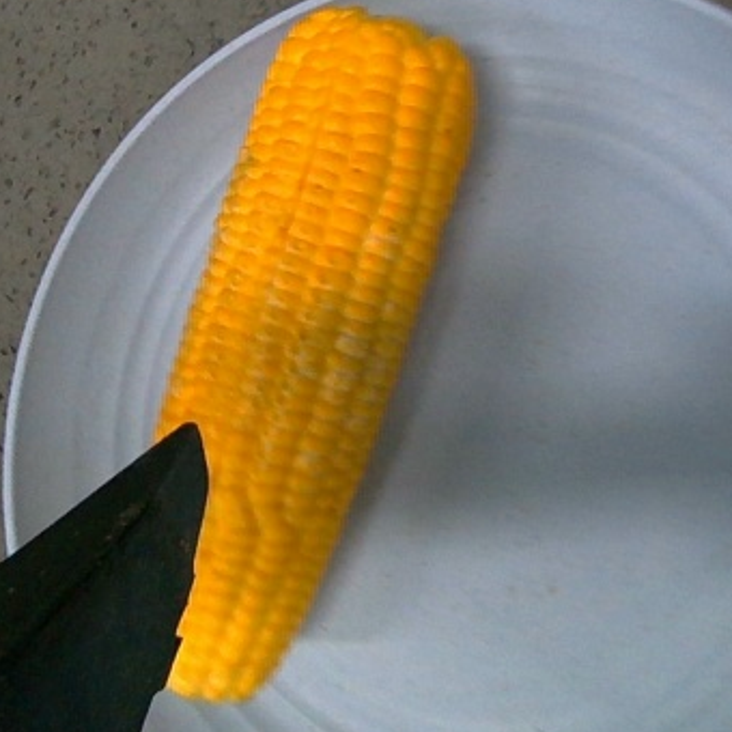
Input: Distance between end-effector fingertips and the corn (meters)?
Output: Approx. 0.082 m.
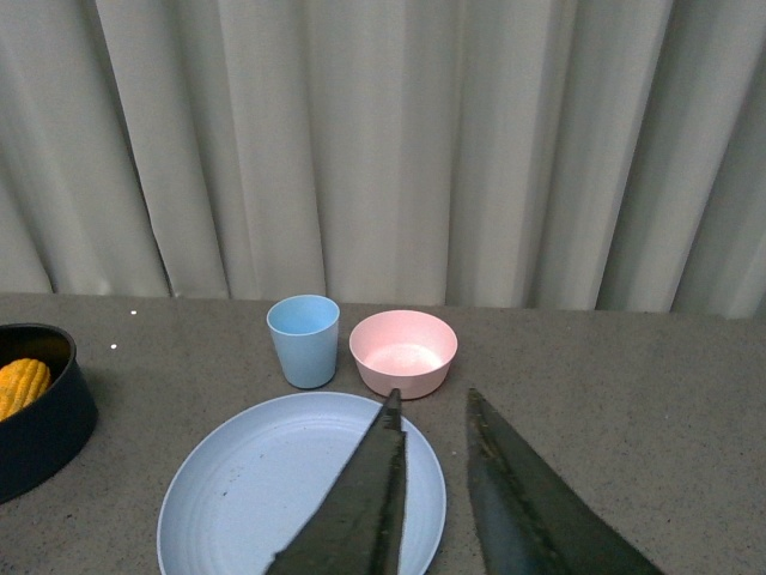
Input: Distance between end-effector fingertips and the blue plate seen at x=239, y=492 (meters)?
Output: Approx. 0.360 m.
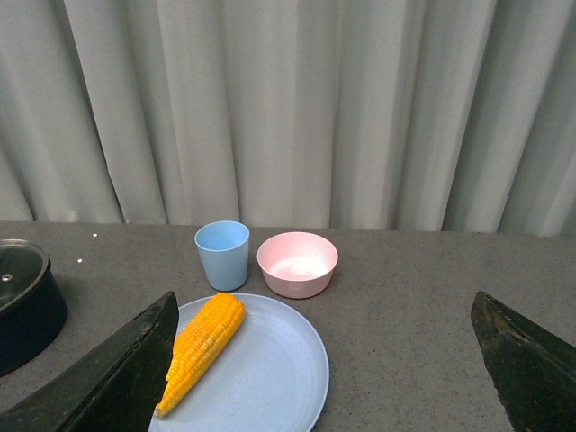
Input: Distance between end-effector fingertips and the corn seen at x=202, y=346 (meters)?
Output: Approx. 0.321 m.
